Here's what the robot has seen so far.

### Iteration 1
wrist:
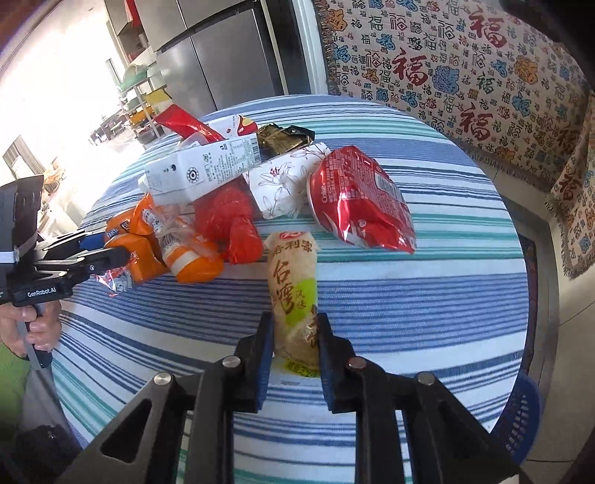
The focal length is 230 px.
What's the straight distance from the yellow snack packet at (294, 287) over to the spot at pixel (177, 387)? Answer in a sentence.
The yellow snack packet at (294, 287) and the spot at pixel (177, 387) sit about 69 mm from each other.
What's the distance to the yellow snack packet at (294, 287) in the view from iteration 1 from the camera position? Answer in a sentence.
In camera coordinates, the yellow snack packet at (294, 287) in the view from iteration 1 has a depth of 108 mm.
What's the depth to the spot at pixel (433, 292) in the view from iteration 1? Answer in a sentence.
In camera coordinates, the spot at pixel (433, 292) in the view from iteration 1 has a depth of 141 mm.

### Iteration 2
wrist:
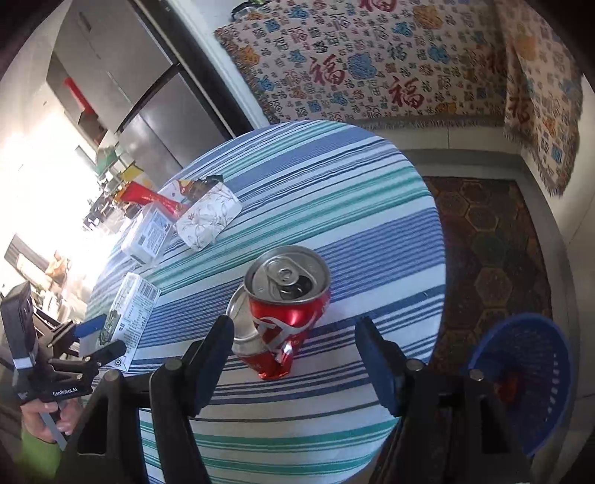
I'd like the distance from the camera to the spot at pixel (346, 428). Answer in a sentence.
The spot at pixel (346, 428) lies at roughly 100 mm from the camera.
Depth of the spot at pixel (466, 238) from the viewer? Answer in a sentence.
The estimated depth of the spot at pixel (466, 238) from the camera is 558 mm.

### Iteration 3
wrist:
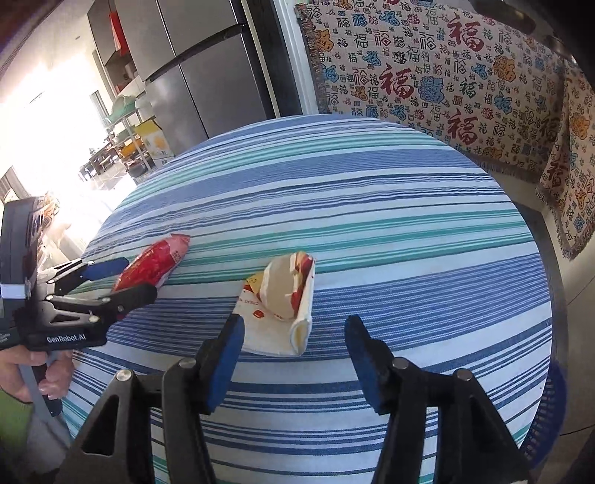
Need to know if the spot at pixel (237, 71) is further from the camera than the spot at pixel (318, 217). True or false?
True.
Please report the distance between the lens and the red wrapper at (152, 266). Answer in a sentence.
The z-distance from the camera to the red wrapper at (152, 266) is 170 mm.

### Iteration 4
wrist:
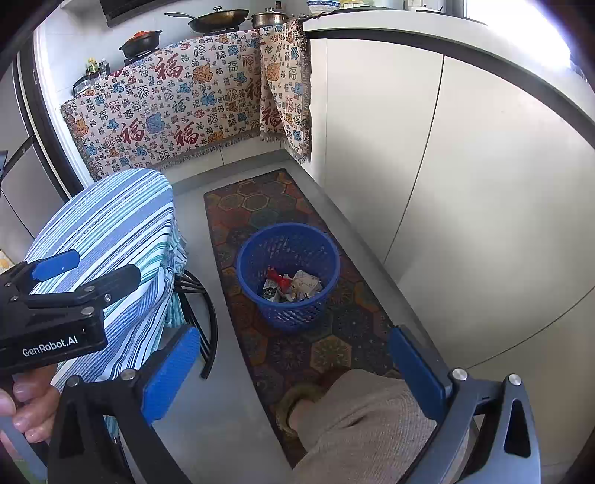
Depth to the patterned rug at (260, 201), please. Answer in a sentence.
The distance from the camera to the patterned rug at (260, 201) is 1068 mm.
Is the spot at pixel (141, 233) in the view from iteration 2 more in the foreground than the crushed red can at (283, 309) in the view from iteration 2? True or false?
False.
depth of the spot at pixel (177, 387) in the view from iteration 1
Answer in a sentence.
The spot at pixel (177, 387) in the view from iteration 1 is at a depth of 63 mm.
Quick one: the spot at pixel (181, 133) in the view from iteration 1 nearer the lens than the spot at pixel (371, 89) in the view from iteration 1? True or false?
True.
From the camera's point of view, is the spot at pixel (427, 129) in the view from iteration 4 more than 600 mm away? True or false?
False.
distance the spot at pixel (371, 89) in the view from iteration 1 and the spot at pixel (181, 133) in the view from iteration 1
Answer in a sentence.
The 3D distance between the spot at pixel (371, 89) in the view from iteration 1 and the spot at pixel (181, 133) in the view from iteration 1 comes to 705 mm.
